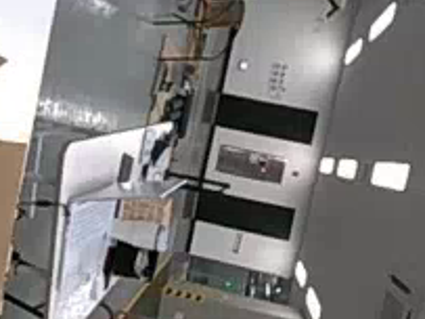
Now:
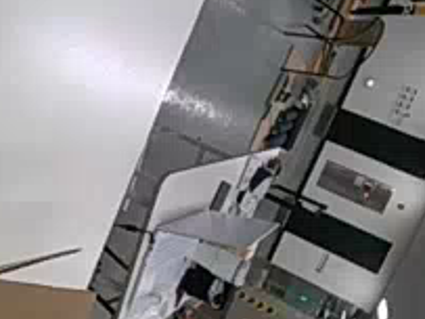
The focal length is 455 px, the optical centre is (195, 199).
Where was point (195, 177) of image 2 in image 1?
[98, 146]
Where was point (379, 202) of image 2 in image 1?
[276, 174]
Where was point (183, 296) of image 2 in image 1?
[111, 277]
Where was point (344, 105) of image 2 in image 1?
[224, 90]
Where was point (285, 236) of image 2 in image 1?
[198, 225]
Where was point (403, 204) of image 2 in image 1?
[297, 171]
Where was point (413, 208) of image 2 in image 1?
[306, 173]
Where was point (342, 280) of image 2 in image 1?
[259, 254]
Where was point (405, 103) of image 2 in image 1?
[278, 79]
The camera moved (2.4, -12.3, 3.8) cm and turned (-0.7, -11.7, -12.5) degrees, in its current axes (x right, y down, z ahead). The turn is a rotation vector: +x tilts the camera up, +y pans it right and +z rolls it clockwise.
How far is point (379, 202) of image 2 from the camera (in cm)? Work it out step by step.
In image 1: (276, 174)
Lens distortion: small
Corrected for the turn = (276, 174) rotated by (0.7, 11.7, 12.5) degrees = (381, 197)
Disparity in y = 197 - 202 = -5 px, too small to triangulate
Depth by eye ≈ 973.8 cm
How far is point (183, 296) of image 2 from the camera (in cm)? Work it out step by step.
In image 1: (111, 277)
Lens distortion: small
Corrected for the turn = (111, 277) rotated by (0.7, 11.7, 12.5) degrees = (190, 260)
Disparity in y = 260 - 296 = -36 px
Pixels from centre = 260 - 199 = 61 px
Depth = (focal length * move down - pixels from centre * move ahead) / disparity = (455 * (-12.3) - 61 * 3.8) / (-36) = (-5596.5 - 231.8) / (-36) = -5828.3 / (-36) = 161.9 cm
